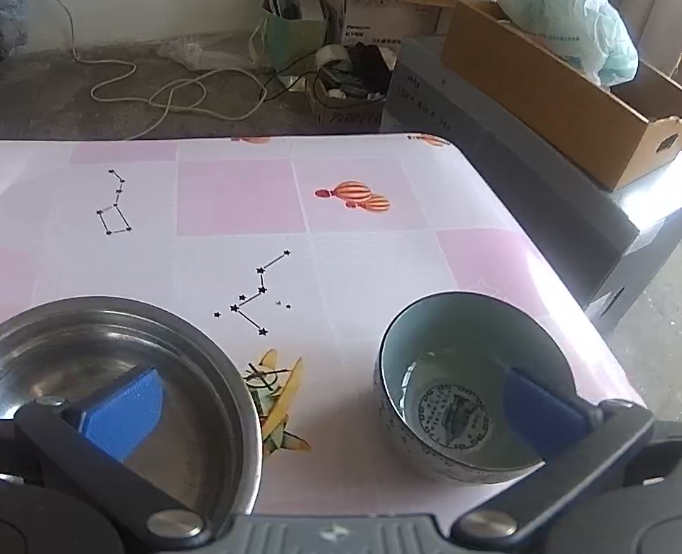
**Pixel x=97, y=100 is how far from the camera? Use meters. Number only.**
1.279

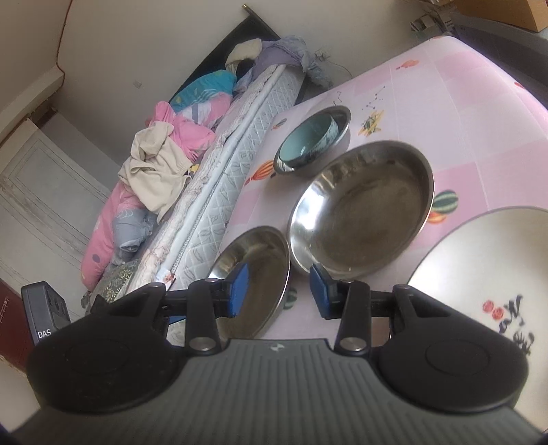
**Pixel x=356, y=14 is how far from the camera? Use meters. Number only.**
1.340

